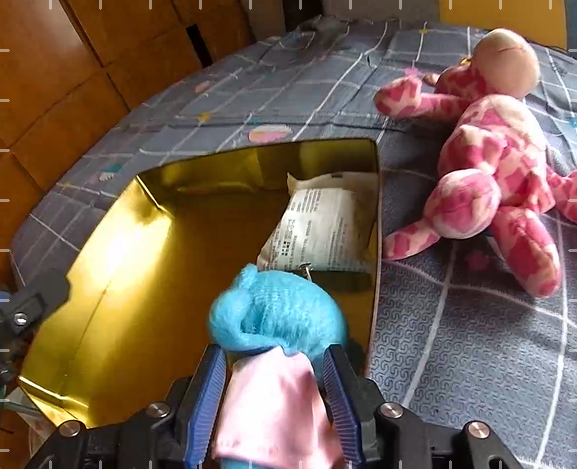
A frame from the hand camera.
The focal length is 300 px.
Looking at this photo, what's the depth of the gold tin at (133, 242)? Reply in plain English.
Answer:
0.319 meters, roughly.
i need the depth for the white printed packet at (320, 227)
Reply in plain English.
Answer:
Somewhere near 0.216 meters.
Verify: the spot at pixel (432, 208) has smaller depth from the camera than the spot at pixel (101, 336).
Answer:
Yes
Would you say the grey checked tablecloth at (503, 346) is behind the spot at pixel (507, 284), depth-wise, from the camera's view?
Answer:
No
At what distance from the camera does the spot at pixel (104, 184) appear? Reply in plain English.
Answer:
Maybe 0.465 meters.
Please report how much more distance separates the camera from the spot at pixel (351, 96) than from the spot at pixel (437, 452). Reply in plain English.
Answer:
The gap is 0.351 meters.
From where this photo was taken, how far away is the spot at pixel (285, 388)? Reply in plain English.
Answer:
The spot at pixel (285, 388) sits about 0.112 meters away.
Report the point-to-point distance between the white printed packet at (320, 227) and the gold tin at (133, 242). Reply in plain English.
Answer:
0.228 meters
